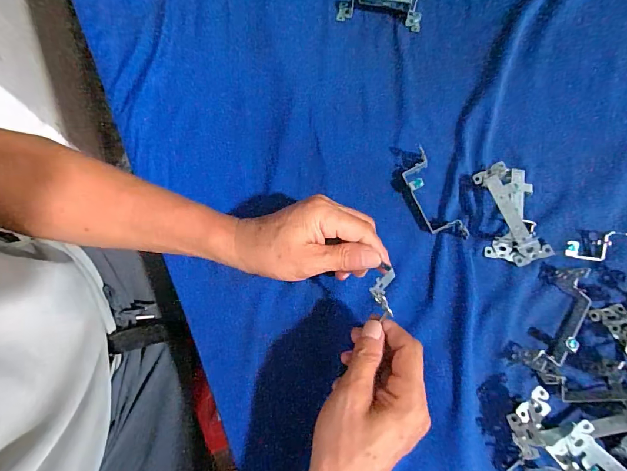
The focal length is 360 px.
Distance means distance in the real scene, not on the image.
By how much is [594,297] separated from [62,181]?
0.49 metres

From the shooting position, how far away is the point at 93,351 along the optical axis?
333mm

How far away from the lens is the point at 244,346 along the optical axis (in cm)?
35.1

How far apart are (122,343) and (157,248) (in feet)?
0.44

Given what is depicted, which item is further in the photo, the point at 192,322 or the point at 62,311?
the point at 192,322

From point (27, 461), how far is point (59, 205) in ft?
0.60

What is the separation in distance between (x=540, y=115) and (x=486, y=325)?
0.27m

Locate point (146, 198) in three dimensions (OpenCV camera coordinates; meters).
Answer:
(-0.143, -0.032, 0.306)

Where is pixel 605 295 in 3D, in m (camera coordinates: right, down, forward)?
(0.283, 0.058, 0.345)

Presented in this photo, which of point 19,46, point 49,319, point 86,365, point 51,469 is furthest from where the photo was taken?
point 19,46

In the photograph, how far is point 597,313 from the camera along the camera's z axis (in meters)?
0.34

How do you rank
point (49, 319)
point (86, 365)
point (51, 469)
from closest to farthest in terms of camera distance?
point (51, 469)
point (49, 319)
point (86, 365)

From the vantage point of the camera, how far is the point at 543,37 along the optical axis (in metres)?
0.45

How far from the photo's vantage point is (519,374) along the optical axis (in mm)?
321

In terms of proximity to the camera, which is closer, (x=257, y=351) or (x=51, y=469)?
(x=51, y=469)

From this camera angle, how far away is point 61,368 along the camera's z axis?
293 millimetres

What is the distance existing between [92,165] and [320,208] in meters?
0.20

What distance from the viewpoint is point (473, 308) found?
0.35 m

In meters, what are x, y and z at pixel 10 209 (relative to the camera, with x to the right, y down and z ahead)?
(-0.244, -0.021, 0.286)

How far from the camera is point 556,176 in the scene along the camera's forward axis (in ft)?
1.31

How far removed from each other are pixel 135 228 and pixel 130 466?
25.1 centimetres

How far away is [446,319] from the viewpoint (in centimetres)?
35.3

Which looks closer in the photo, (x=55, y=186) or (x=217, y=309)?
(x=55, y=186)
